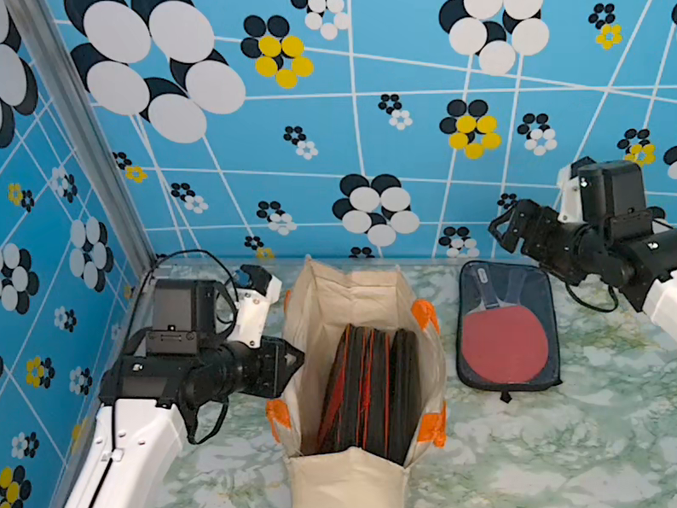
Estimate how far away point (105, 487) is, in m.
0.472
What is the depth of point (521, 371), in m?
1.045
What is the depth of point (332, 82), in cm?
98.4
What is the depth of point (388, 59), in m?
0.960
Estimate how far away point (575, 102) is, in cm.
101.2
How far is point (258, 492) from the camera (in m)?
0.936
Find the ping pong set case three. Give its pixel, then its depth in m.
(374, 344), 0.901 m
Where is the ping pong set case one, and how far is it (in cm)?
(506, 341), 108.0 cm
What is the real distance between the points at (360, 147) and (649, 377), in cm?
63.0
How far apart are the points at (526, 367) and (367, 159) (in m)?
0.452
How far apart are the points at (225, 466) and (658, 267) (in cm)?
69.0
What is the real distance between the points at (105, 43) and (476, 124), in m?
0.581
